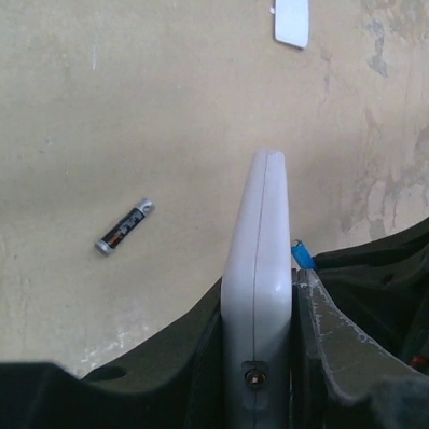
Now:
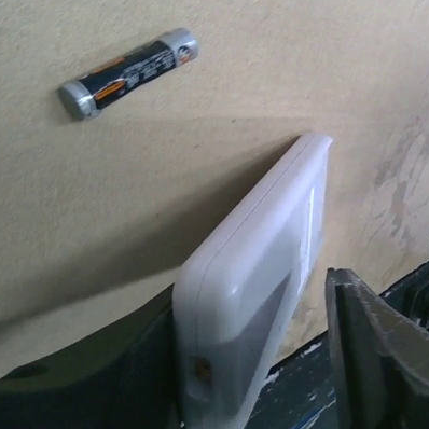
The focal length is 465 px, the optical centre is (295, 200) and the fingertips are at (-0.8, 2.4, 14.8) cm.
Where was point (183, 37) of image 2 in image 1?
[144, 202]
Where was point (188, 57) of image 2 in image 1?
[149, 210]
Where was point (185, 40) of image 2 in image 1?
[145, 203]
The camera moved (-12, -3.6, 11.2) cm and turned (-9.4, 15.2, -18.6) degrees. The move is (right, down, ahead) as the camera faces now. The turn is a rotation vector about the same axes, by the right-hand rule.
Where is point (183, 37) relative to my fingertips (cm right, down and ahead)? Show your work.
Same point in image 1: (144, 202)
Lens distortion: small
With the camera's turn undone = (144, 202) rotated by (9.4, -15.2, 18.6) degrees = (10, 42)
Disparity in x = 10 − 183 = -173 px
Pixels from centre = 10 − 295 = -285 px
Depth = (focal length × move right − pixels from centre × move ahead) ÷ disparity = (465 × (-12) − (-285) × 11.2) ÷ (-173) = (-5580 − (-3192)) ÷ (-173) = -2388 ÷ (-173) = 13.8 cm
Right of the camera = (x − centre x) × depth ÷ focal length = (183 − 295) × 13.8 ÷ 465 = -3.3 cm
Down from the camera = (y − centre y) × depth ÷ focal length = (37 − 200) × 13.8 ÷ 465 = -4.8 cm
From the fingertips = (right, down, depth) − fingertips = (-3.3, -4.8, 13.8) − (-0.8, 2.4, 14.8) = (-2.5, -7.2, -1.0) cm
If I closed now, would that point be between the fingertips? no
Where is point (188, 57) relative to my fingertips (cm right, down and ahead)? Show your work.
Same point in image 1: (149, 210)
Lens distortion: small
With the camera's turn undone = (149, 210) rotated by (9.4, -15.2, 18.6) degrees = (13, 54)
Disparity in x = 13 − 188 = -175 px
Pixels from centre = 13 − 295 = -282 px
Depth = (focal length × move right − pixels from centre × move ahead) ÷ disparity = (465 × (-12) − (-282) × 11.2) ÷ (-175) = (-5580 − (-3158.4)) ÷ (-175) = -2421.6 ÷ (-175) = 13.8 cm
Right of the camera = (x − centre x) × depth ÷ focal length = (188 − 295) × 13.8 ÷ 465 = -3.2 cm
Down from the camera = (y − centre y) × depth ÷ focal length = (57 − 200) × 13.8 ÷ 465 = -4.2 cm
From the fingertips = (right, down, depth) − fingertips = (-3.2, -4.2, 13.8) − (-0.8, 2.4, 14.8) = (-2.4, -6.6, -1.0) cm
If I closed now, would that point be between the fingertips? no
